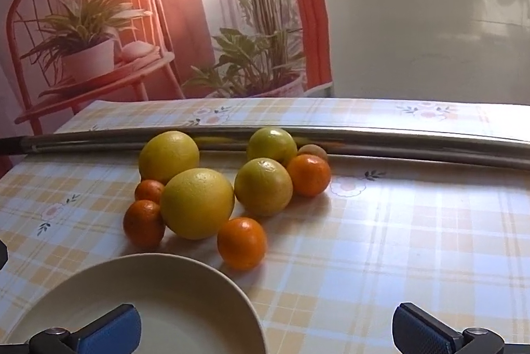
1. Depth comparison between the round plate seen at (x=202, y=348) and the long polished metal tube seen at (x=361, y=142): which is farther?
the long polished metal tube
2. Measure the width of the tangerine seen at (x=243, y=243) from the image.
approximately 3.6 centimetres
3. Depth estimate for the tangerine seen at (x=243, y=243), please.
approximately 27.1 centimetres
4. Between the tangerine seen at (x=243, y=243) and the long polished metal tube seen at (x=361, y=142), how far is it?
approximately 16.0 centimetres
